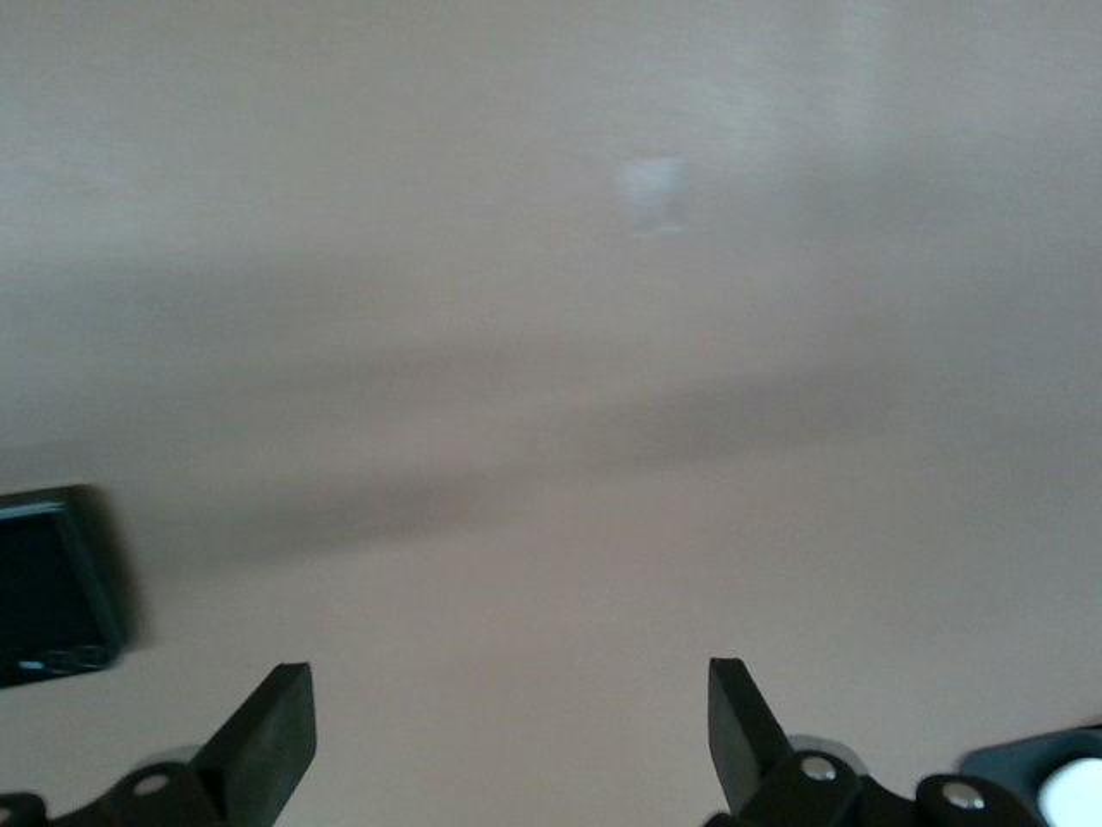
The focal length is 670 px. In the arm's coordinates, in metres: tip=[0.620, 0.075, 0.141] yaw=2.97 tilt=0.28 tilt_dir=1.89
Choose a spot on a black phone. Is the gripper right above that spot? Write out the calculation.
Black phone: pixel (55, 584)
Going straight down, the gripper lands at: (488, 451)
Offset right in the image ≈ -0.186 m
Offset up in the image ≈ -0.040 m
Image right, in the arm's axes = (cos(yaw), sin(yaw)) = (cos(2.97), sin(2.97)) = (-0.985, 0.171)
Image up, in the arm's axes = (-sin(yaw), cos(yaw)) = (-0.171, -0.985)
Move = offset right × image right + offset up × image up = -0.186 × (-0.985, 0.171) + (-0.040) × (-0.171, -0.985) = (0.190, 0.008) m
New position = tip + move = (0.620, 0.075) + (0.190, 0.008) = (0.810, 0.083) m
Length of the move = √(0.190² + 0.008²) = 0.190 m
Lined up (within 0.02 m)? 0.190 ≥ 0.02, so no
